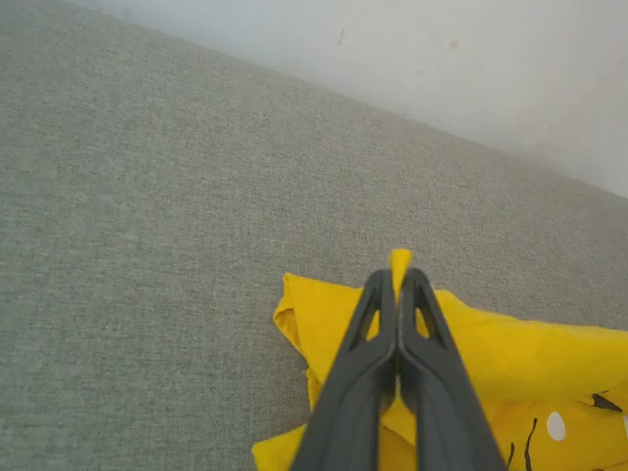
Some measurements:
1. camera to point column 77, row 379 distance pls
19.9 cm
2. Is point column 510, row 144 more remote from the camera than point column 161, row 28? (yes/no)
yes
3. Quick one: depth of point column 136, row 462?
18.9 cm
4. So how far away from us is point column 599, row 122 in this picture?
59.3 cm
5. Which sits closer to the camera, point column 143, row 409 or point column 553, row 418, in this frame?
point column 143, row 409
